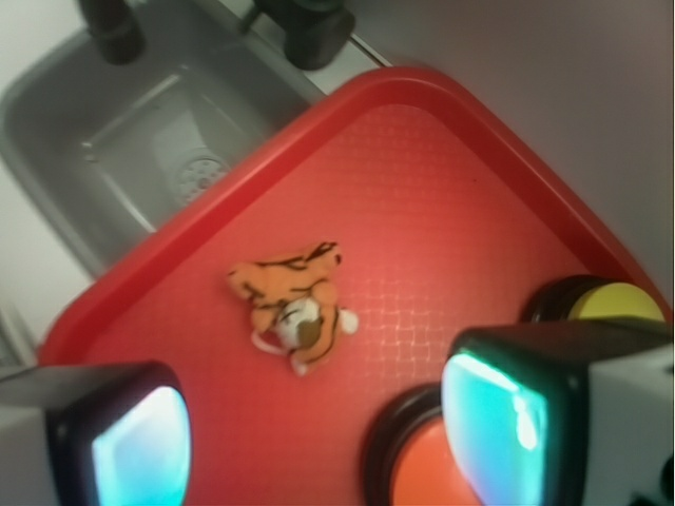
Query: If you measured straight from the spot at (x=206, y=428) to the spot at (x=186, y=149) with a ruler, what would you get?
(A) 20 cm
(B) 40 cm
Result: A
Query: What's the depth of the spot at (x=206, y=428) in this frame?
(A) 17 cm
(B) 25 cm
Result: A
Query: The spot at (x=23, y=219) — depth?
(A) 19 cm
(B) 38 cm
Result: A
Query: distance camera the spot at (x=29, y=80)
(A) 22 cm
(B) 41 cm
(C) 79 cm
Result: A
